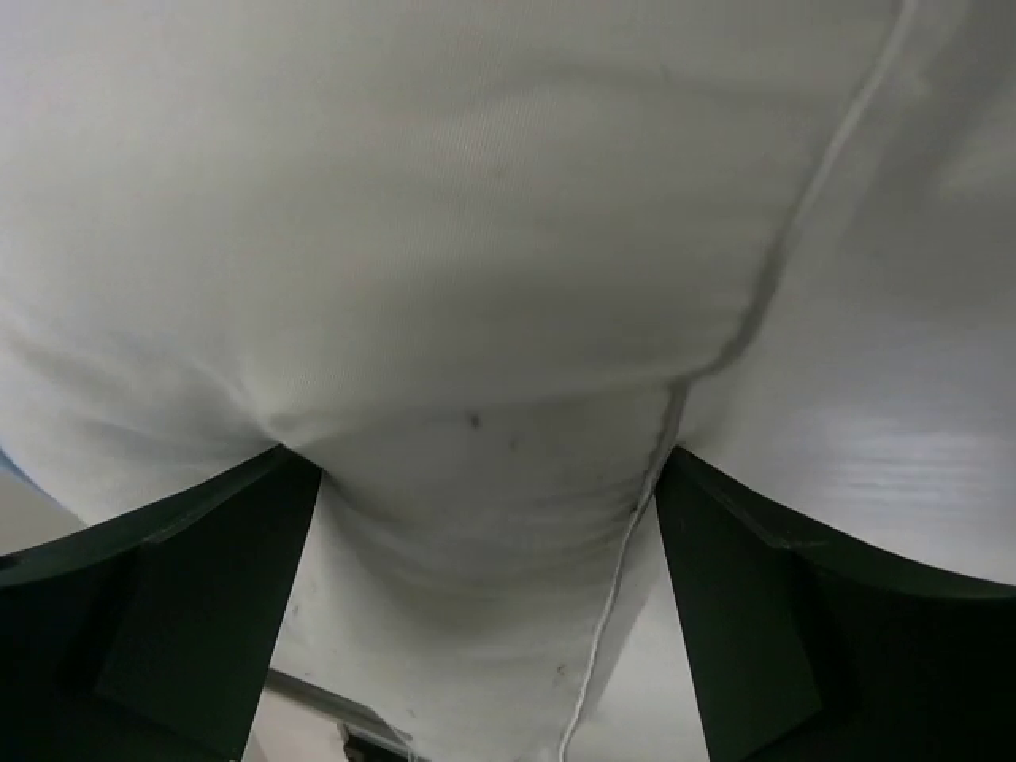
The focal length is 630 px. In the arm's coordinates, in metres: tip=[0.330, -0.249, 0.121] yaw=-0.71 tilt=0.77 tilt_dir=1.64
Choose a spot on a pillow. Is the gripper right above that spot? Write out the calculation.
Pillow: at (477, 238)
Going straight down, the gripper lands at: (482, 456)
Gap right in the image ≈ 0.008 m
Gap up in the image ≈ 0.053 m
Image right, in the arm's axes = (cos(yaw), sin(yaw)) = (cos(-0.71), sin(-0.71)) = (0.758, -0.652)
Image up, in the arm's axes = (-sin(yaw), cos(yaw)) = (0.652, 0.758)
Move = gap right × image right + gap up × image up = 0.008 × (0.758, -0.652) + 0.053 × (0.652, 0.758) = (0.041, 0.035) m
Goal = tip + move = (0.330, -0.249) + (0.041, 0.035) = (0.371, -0.214) m
Length of the move = √(0.041² + 0.035²) = 0.054 m
Lined up (within 0.02 m)? 0.054 ≥ 0.02, so no
